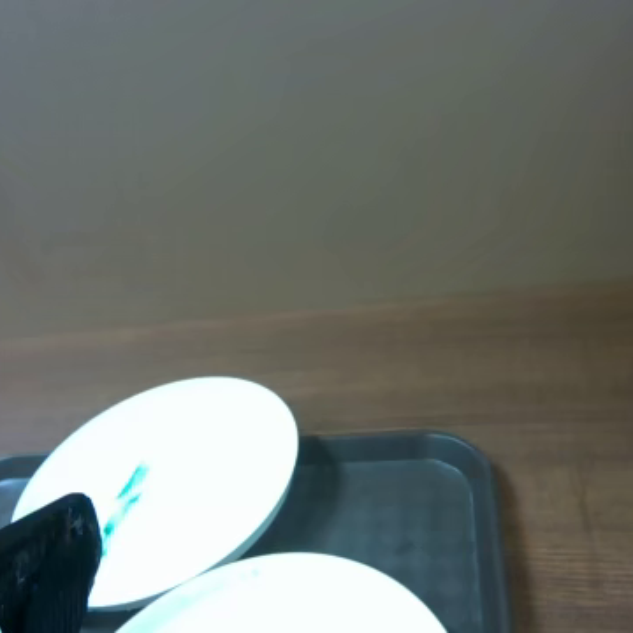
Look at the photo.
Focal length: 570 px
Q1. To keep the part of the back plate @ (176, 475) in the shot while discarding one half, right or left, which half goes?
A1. right

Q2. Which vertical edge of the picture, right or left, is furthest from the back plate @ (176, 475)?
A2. right

